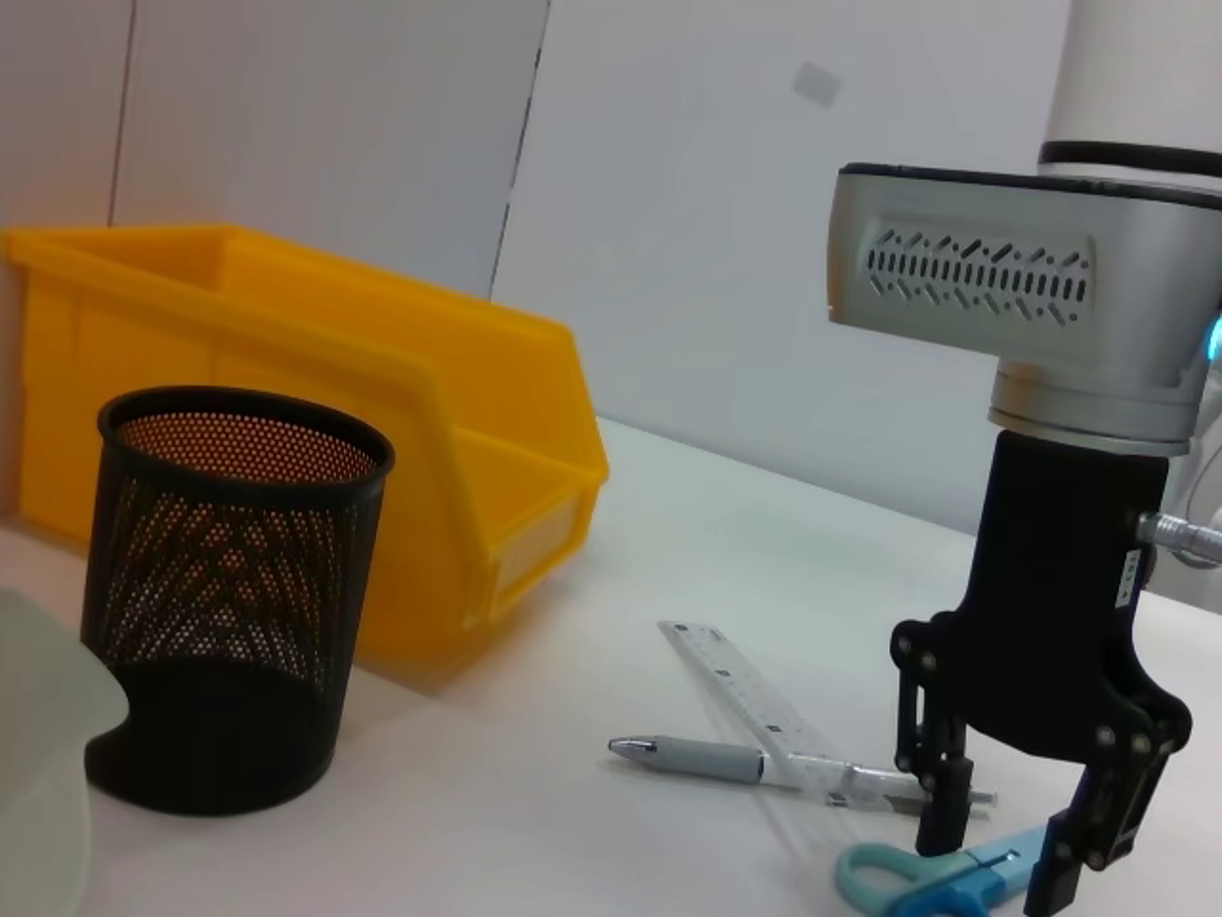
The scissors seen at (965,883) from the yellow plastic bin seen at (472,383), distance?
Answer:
Best guess: 29.2 centimetres.
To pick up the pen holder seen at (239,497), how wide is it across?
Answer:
Probably around 7.5 centimetres.
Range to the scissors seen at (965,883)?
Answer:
Looks like 38.0 centimetres.
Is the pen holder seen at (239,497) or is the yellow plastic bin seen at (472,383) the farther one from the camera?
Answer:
The yellow plastic bin is the farther one.
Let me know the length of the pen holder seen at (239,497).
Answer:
It measures roughly 12.9 centimetres.
